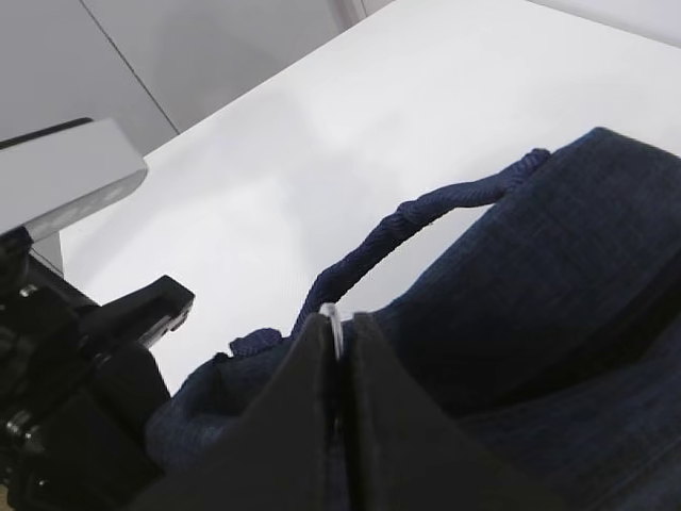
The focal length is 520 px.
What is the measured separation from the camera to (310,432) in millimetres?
72

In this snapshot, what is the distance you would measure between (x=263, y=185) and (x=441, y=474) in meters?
0.530

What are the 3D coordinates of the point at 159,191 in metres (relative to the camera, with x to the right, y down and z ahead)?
(-0.228, -0.056, 0.648)

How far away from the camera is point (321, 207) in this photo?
0.515 meters

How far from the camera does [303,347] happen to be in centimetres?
9.7

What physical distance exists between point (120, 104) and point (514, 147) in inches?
29.25

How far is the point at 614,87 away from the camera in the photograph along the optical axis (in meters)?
0.474

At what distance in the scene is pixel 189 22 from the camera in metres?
0.902

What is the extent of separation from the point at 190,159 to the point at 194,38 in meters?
0.353

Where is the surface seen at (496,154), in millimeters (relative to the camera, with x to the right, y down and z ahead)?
(139, -73, 473)

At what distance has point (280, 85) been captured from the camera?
718 millimetres

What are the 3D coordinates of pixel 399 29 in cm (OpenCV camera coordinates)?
(7.5, -27.5, 69.8)

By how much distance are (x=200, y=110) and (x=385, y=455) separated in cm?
101.6

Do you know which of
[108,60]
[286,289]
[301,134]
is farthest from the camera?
[108,60]

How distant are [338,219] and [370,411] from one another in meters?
0.419

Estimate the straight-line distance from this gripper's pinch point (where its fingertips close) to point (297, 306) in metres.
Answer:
0.325

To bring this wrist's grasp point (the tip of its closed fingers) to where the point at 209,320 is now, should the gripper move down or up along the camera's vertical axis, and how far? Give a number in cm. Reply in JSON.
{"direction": "down", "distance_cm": 5.1}

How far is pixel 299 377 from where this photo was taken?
8.7cm

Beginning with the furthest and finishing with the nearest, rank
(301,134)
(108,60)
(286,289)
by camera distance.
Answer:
(108,60)
(301,134)
(286,289)

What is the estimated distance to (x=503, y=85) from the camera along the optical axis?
21.09 inches

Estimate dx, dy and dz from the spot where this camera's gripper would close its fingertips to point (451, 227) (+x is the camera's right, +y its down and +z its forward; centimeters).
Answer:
(9.2, -3.3, 31.4)

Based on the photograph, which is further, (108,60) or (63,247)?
(108,60)

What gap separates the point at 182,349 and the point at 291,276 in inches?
4.45

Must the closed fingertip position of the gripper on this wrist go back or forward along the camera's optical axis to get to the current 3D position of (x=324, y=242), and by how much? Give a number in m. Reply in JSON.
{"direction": "forward", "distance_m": 0.360}

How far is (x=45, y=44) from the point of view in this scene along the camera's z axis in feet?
2.777

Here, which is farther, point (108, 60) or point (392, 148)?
point (108, 60)
